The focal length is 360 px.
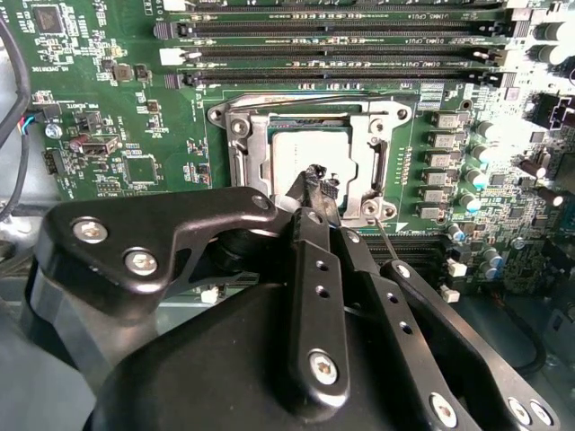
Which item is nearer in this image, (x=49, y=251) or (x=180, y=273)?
(x=49, y=251)

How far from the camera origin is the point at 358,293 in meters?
0.101

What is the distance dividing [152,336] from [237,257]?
4.4 centimetres

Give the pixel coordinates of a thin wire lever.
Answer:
(389, 245)

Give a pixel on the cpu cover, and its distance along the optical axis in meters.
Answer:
(379,157), 0.187 meters

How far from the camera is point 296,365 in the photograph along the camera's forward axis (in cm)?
6.4

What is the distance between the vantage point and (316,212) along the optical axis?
0.451ft

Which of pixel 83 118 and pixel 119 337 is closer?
pixel 119 337

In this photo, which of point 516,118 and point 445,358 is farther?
point 516,118

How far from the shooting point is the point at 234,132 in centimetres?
17.8

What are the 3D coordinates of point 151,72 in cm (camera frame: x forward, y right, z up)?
(17.2, -6.6, 6.9)

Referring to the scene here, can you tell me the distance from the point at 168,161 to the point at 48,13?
83 millimetres

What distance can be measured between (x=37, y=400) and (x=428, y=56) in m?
0.253

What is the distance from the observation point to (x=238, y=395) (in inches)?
2.40

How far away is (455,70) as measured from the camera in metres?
0.168

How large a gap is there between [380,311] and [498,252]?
168 millimetres

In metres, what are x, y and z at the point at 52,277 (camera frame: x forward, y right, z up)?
(0.070, -0.047, -0.013)

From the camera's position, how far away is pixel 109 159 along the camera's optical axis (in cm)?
19.3

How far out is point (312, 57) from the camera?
166 mm
